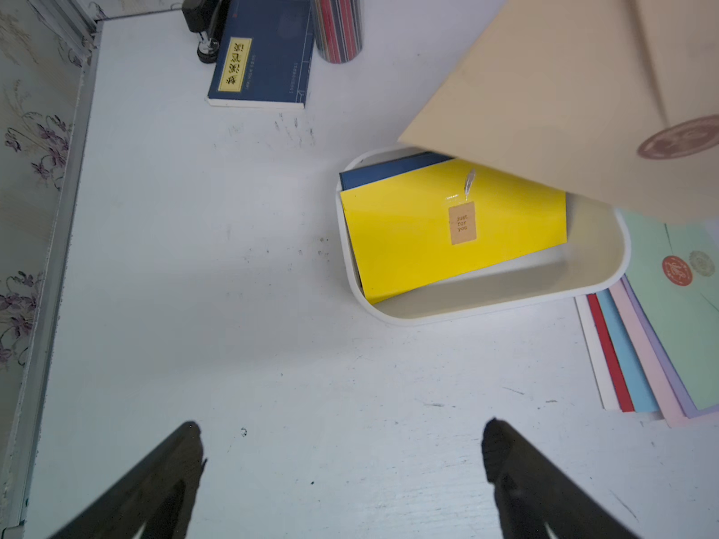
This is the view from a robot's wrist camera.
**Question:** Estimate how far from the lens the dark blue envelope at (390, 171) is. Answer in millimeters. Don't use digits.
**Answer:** two hundred sixty-nine millimetres

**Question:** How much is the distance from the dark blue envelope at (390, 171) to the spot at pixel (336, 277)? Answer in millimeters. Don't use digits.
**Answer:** one hundred seventeen millimetres

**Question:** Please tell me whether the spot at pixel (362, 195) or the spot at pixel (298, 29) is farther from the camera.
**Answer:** the spot at pixel (298, 29)

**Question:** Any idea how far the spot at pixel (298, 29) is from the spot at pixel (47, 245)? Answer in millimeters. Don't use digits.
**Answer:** four hundred thirty-three millimetres

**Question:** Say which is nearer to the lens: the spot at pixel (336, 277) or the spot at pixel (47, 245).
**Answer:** the spot at pixel (336, 277)

